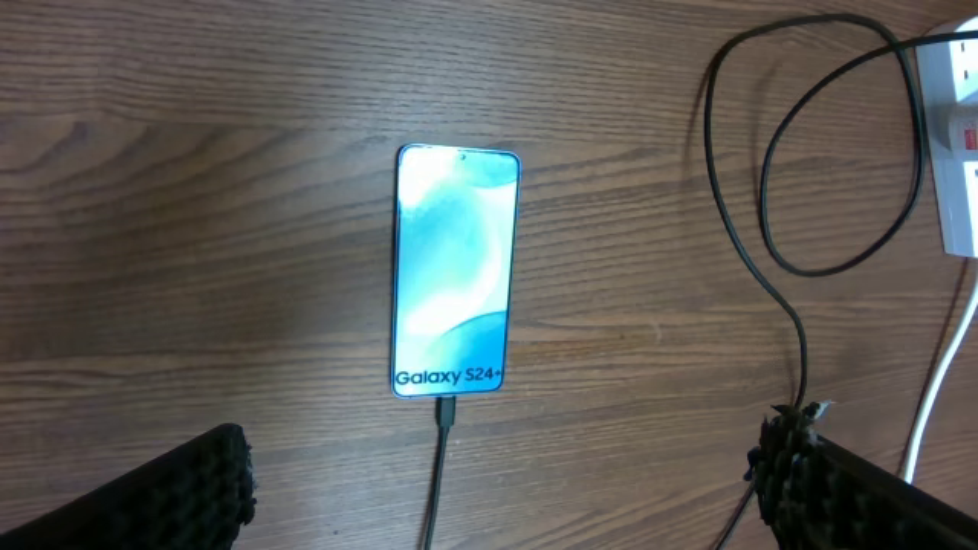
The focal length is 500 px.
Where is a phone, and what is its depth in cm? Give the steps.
Pixel: (456, 182)
Edges: (447, 394), (460, 148)
Size in pixels = sqrt((460 - 447)^2 + (394 - 148)^2) = 246 px
Actual size ≈ 15.7 cm
Depth = focal length * actual size / size in pixels = 500 * 15.7 / 246 = 31.9 cm
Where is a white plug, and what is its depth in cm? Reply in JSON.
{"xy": [945, 60], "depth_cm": 38.6}
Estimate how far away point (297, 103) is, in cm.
27.2
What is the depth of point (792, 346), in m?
0.429
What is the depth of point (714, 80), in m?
0.346
